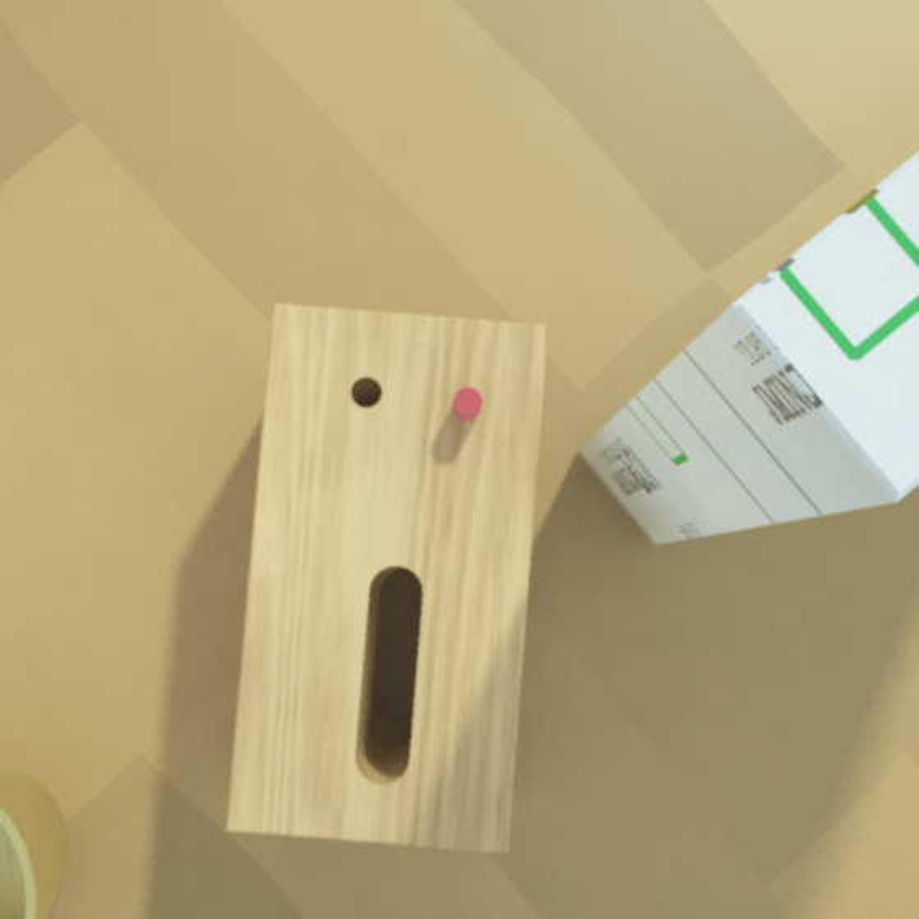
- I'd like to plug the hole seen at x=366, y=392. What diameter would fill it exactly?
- about 0.6 cm
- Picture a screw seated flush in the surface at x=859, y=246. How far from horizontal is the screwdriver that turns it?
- about 90°
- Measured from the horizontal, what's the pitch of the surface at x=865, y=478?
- about 89°
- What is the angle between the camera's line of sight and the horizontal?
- about 85°
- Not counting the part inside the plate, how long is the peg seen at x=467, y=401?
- about 1.0 cm
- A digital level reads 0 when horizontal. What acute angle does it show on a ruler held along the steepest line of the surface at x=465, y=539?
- about 0°
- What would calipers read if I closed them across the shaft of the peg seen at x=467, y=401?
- about 0.6 cm
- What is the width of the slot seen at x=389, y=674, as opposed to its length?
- about 1.1 cm
